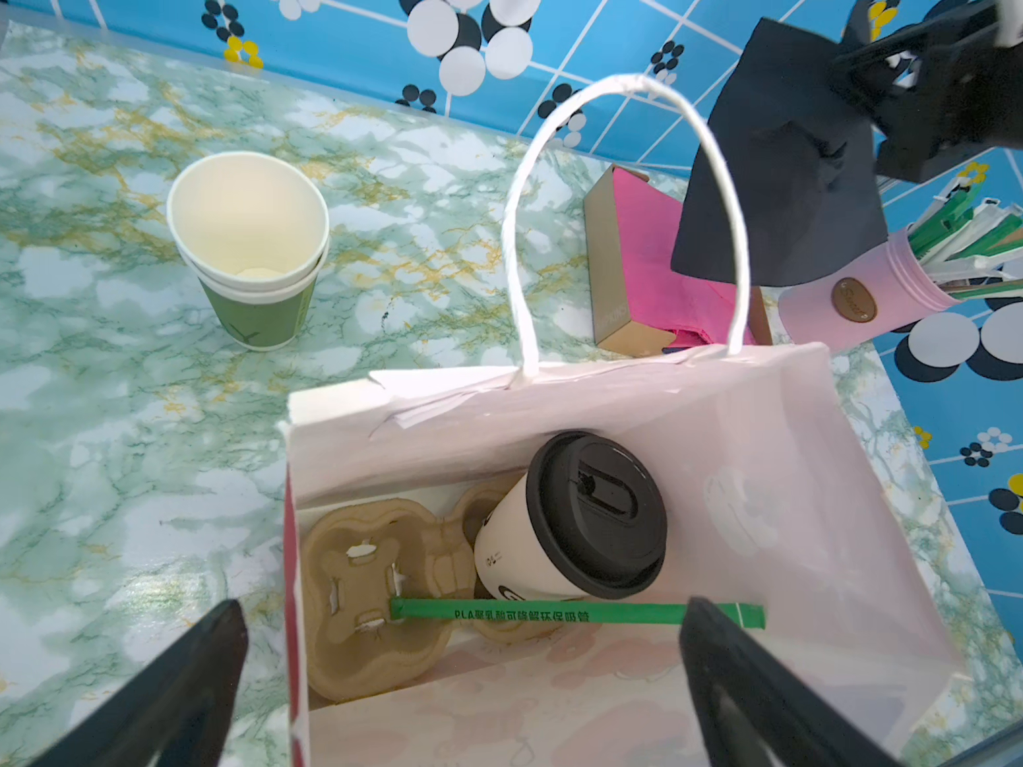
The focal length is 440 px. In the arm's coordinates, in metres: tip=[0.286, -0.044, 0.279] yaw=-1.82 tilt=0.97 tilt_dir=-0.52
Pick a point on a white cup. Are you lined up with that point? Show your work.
White cup: at (514, 549)
Spot straight below the gripper: (327, 608)
Offset right in the image ≈ 0.094 m
Offset up in the image ≈ 0.030 m
Image right, in the arm's axes = (cos(yaw), sin(yaw)) = (cos(-1.82), sin(-1.82)) = (-0.247, -0.969)
Image up, in the arm's axes = (-sin(yaw), cos(yaw)) = (0.969, -0.247)
Move = offset right * image right + offset up * image up = 0.094 * (-0.247, -0.969) + 0.030 * (0.969, -0.247) = (0.006, -0.098) m
Goal = tip + move = (0.286, -0.044) + (0.006, -0.098) = (0.292, -0.142) m
Distance to move = sqrt(0.006^2 + (-0.098)^2) = 0.098 m
Lined up (within 0.02 m)? 0.098 >= 0.02, so no
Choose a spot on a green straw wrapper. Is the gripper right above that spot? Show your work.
Green straw wrapper: at (573, 614)
Spot straight below the gripper: (327, 608)
Offset right in the image ≈ 0.119 m
Offset up in the image ≈ -0.003 m
Image right, in the arm's axes = (cos(yaw), sin(yaw)) = (cos(-1.82), sin(-1.82)) = (-0.247, -0.969)
Image up, in the arm's axes = (-sin(yaw), cos(yaw)) = (0.969, -0.247)
Move = offset right * image right + offset up * image up = 0.119 * (-0.247, -0.969) + (-0.003) * (0.969, -0.247) = (-0.032, -0.115) m
Goal = tip + move = (0.286, -0.044) + (-0.032, -0.115) = (0.254, -0.159) m
Distance to move = sqrt((-0.032)^2 + (-0.115)^2) = 0.119 m
Lined up (within 0.02 m)? 0.119 >= 0.02, so no
